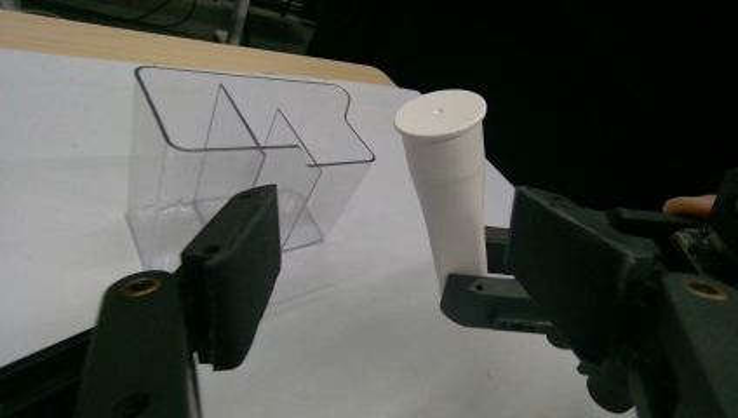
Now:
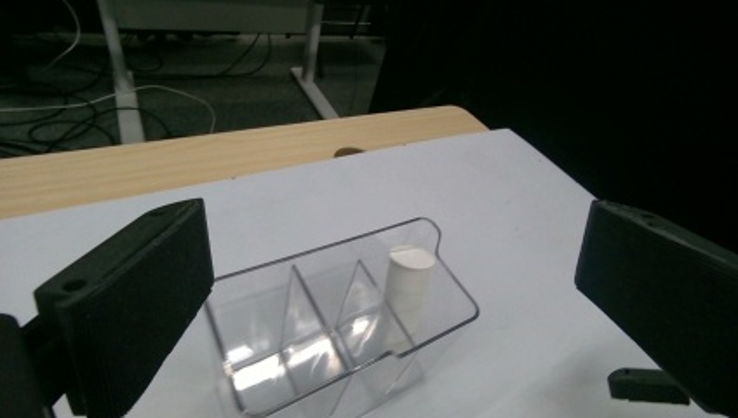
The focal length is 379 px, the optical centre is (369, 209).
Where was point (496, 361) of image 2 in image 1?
[386, 241]
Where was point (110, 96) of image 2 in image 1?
out of view
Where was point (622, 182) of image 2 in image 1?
[507, 165]
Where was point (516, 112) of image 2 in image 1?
hidden
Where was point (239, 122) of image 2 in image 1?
hidden
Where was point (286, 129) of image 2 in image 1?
[212, 45]
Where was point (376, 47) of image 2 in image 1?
[306, 30]
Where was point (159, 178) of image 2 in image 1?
[69, 52]
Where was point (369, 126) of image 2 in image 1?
[294, 62]
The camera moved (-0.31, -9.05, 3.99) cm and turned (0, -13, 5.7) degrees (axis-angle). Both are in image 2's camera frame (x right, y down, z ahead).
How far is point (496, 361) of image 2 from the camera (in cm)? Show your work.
In image 1: (386, 241)
Lens distortion: small
Without the rotation = (386, 241) rotated by (0, 13, -5.7) degrees = (478, 236)
Shift in y = 236 - 361 = -125 px
Pixels from centre = 236 - 209 = 27 px
Depth = (focal length * move down - pixels from centre * move ahead) / shift = (379 * (-9.05) - 27 * 3.99) / (-125) = (-3429.95 - 107.73) / (-125) = -3537.68 / (-125) = 28.3 cm
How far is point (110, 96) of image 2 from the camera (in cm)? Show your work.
In image 1: out of view, so can't triangulate
Depth by eye ≈ 138.5 cm
